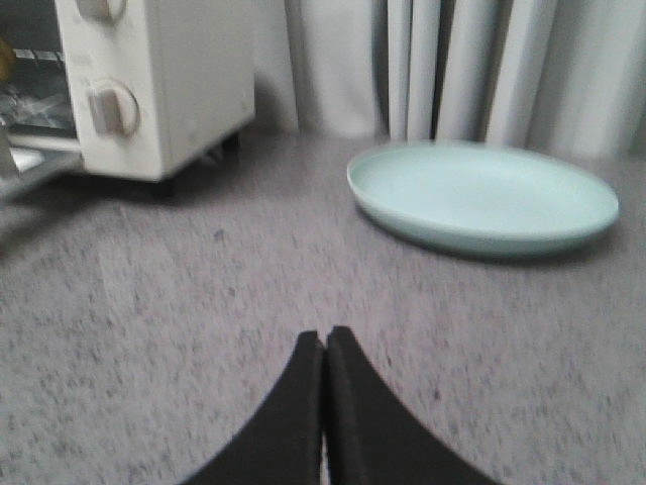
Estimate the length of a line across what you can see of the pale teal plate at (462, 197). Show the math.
Real span: about 19.0 cm
Edges: (348, 180), (615, 219)
Span in the image = sqrt((615 - 348)^2 + (219 - 180)^2) = 270 px
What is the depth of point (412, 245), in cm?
34.5
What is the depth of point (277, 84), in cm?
59.6
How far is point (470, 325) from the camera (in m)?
0.265
